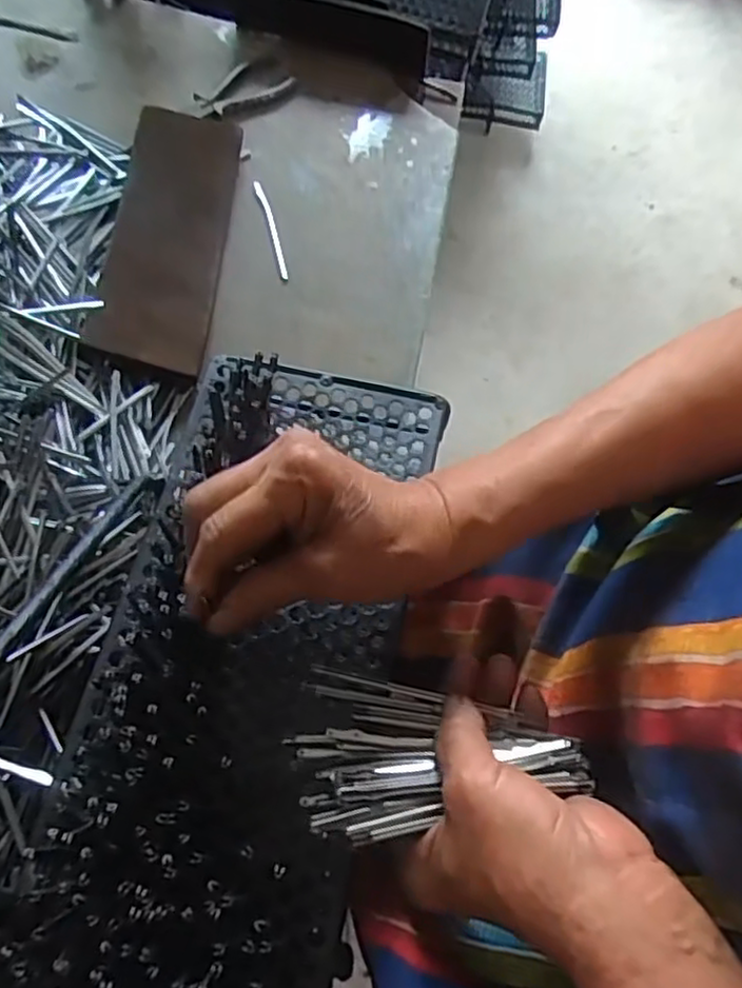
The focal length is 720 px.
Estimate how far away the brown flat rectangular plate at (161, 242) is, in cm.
56.7
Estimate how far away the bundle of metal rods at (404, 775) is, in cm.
32.0
